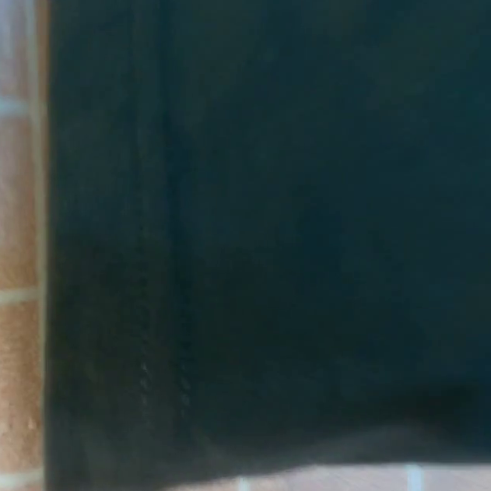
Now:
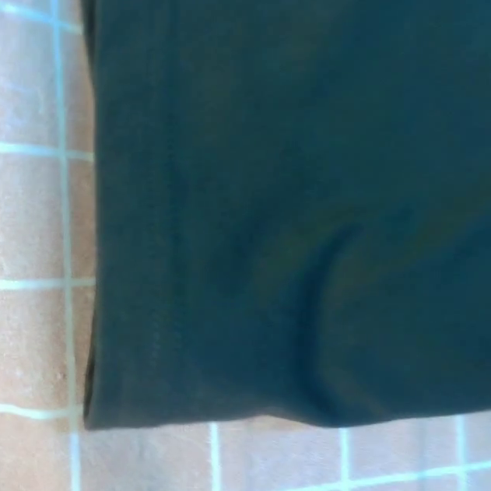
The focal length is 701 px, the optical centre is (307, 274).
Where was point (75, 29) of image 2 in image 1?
out of view
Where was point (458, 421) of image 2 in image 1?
out of view
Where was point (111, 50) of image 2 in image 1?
out of view
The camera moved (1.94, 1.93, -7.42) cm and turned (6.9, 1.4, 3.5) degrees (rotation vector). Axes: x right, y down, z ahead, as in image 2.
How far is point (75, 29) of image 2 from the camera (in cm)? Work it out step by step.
In image 1: out of view, so can't triangulate
Estimated depth: about 22.6 cm
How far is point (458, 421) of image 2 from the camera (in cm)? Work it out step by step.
In image 1: out of view, so can't triangulate
Estimated depth: about 27.2 cm
